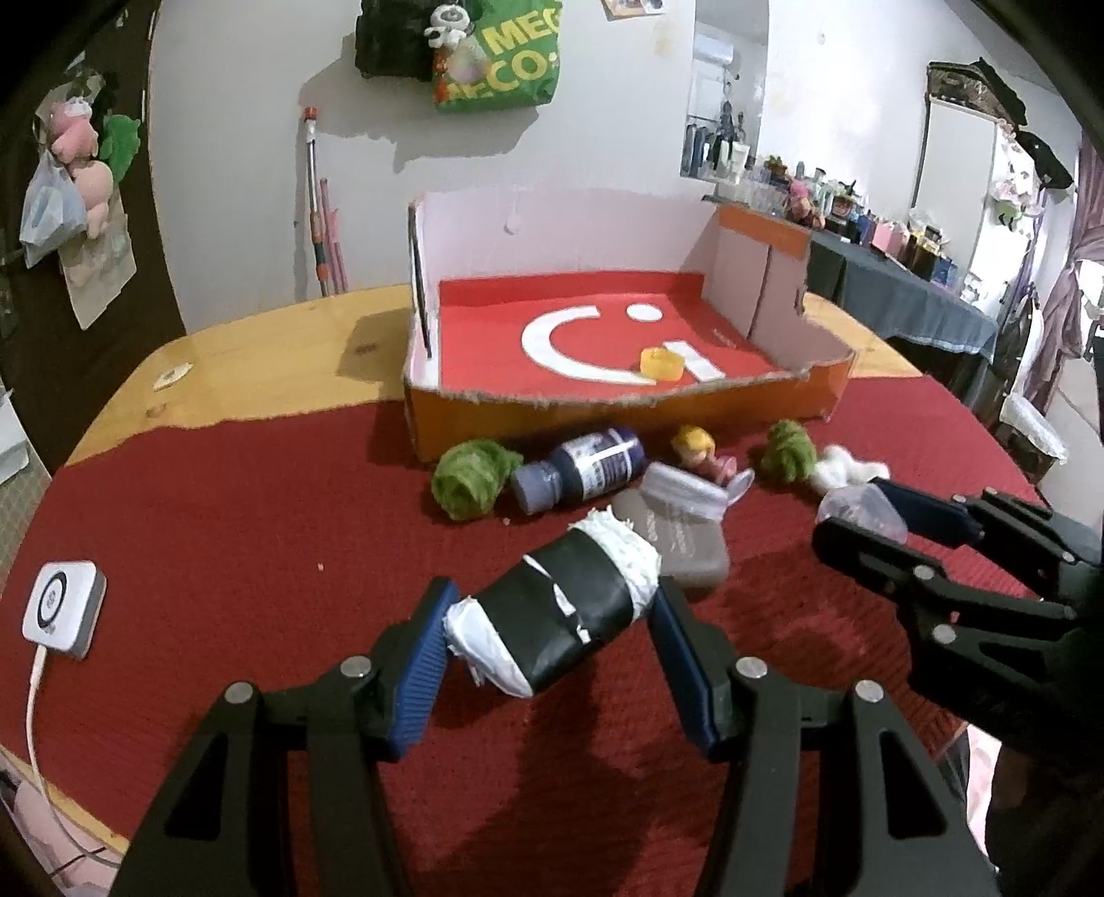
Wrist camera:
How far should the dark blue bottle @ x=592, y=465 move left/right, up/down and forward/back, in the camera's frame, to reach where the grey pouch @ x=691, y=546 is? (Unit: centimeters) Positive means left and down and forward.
(-3.7, 3.2, -2.4)
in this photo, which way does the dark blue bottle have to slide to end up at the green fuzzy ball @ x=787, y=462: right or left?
right
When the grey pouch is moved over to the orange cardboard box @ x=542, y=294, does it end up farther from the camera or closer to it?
farther
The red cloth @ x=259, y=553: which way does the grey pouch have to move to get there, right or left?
left
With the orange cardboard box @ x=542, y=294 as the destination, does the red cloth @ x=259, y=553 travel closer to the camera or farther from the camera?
farther
